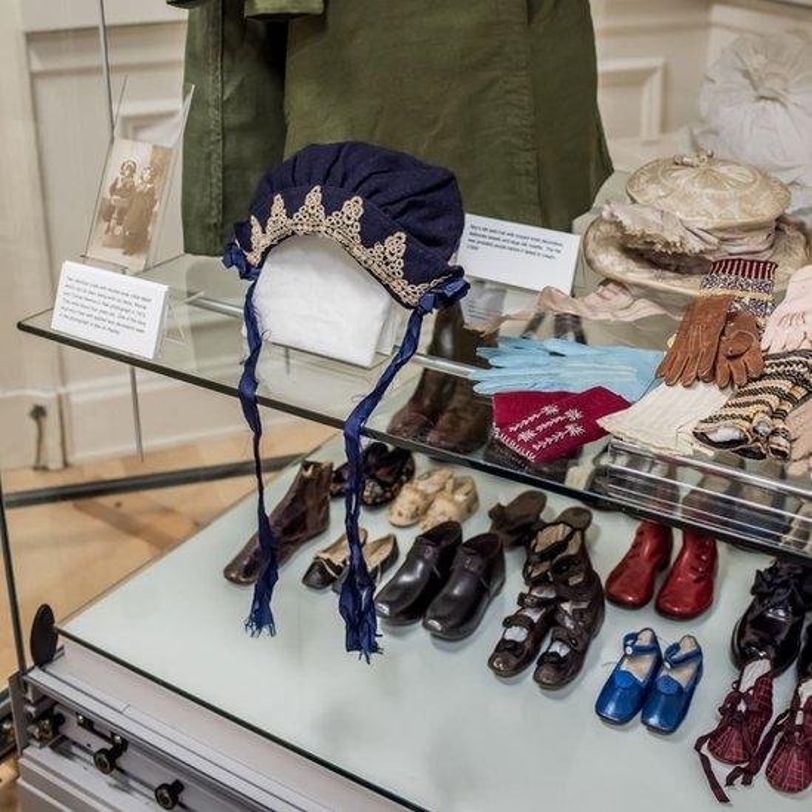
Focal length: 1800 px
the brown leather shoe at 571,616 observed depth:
2.08 m
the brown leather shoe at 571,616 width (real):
0.06 m
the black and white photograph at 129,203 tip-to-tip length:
0.14 m
